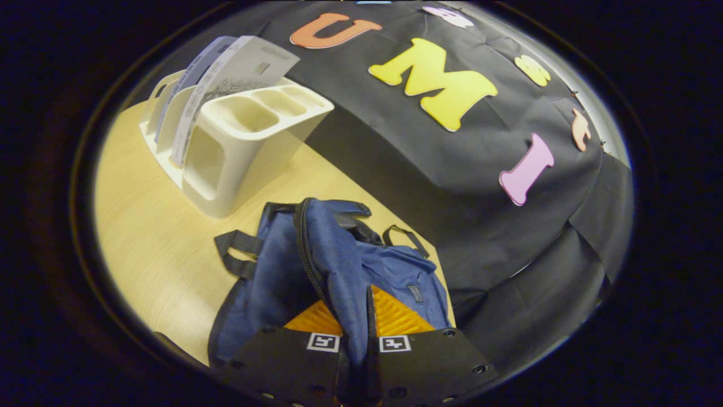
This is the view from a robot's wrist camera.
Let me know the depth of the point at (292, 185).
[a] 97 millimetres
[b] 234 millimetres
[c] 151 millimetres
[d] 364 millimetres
d
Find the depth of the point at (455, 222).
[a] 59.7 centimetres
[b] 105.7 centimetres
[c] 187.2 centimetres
a
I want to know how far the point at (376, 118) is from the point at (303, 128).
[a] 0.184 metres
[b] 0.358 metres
b
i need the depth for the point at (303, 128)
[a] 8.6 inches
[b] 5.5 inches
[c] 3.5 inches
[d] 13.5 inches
a
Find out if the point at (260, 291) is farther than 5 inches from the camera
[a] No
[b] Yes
b
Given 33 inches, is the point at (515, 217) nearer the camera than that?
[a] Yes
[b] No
a
